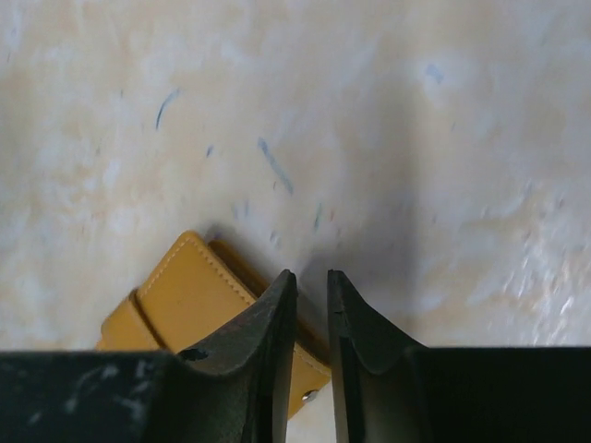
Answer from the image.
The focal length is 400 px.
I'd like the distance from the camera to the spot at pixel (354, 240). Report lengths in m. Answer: About 0.149 m
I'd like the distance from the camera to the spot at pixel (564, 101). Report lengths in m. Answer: About 0.121 m
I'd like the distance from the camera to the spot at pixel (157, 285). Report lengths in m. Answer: About 0.163 m
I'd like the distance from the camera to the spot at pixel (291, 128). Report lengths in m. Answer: About 0.153 m
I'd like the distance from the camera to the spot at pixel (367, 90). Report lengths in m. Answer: About 0.142 m
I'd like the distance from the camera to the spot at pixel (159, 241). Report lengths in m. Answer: About 0.178 m
